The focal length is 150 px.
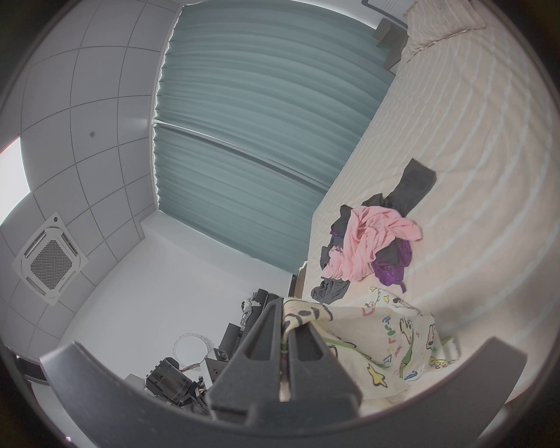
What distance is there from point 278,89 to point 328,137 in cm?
66.9

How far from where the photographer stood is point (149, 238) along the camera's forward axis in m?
2.28

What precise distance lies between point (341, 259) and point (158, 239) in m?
2.88

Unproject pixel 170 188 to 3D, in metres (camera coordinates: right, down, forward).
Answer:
(-1.777, -0.582, 2.097)

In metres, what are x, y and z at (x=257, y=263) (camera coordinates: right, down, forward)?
(-0.367, 0.669, 2.496)

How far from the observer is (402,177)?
41.0 cm

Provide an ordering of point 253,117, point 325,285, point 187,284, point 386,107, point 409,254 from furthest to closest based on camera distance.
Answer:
1. point 187,284
2. point 253,117
3. point 386,107
4. point 325,285
5. point 409,254

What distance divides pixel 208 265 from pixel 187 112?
2.16 metres

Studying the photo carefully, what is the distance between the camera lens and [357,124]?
1158 mm

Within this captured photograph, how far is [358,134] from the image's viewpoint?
3.964 feet

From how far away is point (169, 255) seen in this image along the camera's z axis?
7.561 feet

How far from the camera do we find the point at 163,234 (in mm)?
2176

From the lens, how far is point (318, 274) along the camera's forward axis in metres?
0.80

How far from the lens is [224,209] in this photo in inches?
82.66

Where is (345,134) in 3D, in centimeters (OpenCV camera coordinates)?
(62.8, -86.0, 123.6)

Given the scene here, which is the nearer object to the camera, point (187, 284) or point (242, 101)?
point (242, 101)

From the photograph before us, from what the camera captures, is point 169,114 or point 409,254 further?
point 169,114

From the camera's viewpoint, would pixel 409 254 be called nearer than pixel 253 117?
Yes

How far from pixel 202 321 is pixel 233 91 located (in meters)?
2.94

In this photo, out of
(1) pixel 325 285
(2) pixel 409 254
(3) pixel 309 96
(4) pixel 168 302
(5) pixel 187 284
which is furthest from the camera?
(5) pixel 187 284

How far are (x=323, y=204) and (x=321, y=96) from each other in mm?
1014

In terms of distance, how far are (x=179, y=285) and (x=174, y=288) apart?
0.09 metres

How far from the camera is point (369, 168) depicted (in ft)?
2.32
